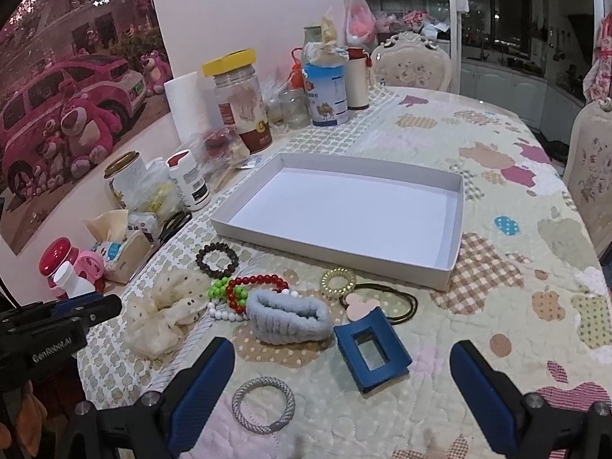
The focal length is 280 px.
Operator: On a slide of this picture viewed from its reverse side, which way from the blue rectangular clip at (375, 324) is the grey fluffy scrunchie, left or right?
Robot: right
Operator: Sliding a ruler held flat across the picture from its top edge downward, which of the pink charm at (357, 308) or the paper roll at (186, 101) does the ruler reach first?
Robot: the paper roll
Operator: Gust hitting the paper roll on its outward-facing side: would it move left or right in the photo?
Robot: right
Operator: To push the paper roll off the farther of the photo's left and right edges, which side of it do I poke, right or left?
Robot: left
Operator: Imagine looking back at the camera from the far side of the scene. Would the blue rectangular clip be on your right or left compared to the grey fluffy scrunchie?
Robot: left
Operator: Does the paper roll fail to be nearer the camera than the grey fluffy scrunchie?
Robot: yes
